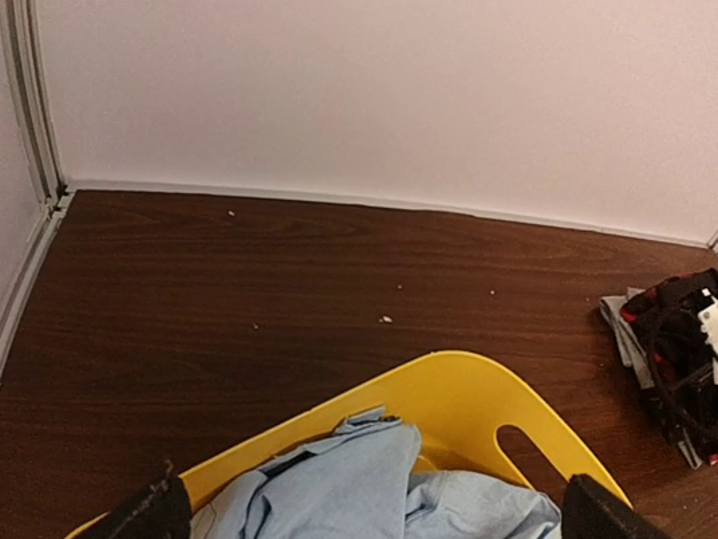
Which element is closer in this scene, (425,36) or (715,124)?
(425,36)

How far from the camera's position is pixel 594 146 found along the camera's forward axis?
0.565 metres

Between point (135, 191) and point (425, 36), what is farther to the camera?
point (135, 191)

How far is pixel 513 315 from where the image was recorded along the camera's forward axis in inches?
18.83

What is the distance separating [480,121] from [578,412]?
0.356 metres

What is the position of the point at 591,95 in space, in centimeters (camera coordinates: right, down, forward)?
(30.1, -22.7, 50.4)

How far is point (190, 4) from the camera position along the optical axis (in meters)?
0.382

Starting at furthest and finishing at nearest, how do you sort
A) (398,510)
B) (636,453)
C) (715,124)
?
(715,124) → (636,453) → (398,510)

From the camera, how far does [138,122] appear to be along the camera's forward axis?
0.465 meters

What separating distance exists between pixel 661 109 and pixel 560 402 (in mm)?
450

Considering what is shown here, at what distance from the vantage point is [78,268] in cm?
40.1

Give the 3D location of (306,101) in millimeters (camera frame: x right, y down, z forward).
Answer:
(-60, -188, 480)

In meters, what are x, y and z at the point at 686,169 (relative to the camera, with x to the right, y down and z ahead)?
(0.552, -0.170, 0.611)

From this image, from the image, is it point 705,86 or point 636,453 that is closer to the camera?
point 636,453

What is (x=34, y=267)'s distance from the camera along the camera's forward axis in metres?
0.394

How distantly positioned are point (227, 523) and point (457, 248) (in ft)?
1.364

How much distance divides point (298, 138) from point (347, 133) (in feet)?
0.193

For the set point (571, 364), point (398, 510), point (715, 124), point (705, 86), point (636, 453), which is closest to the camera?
point (398, 510)

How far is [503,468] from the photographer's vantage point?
29.3 centimetres

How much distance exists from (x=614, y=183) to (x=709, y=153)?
0.680 ft

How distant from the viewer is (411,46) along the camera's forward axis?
446 mm

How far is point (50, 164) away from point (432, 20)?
19.04 inches

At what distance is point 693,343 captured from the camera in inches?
14.11
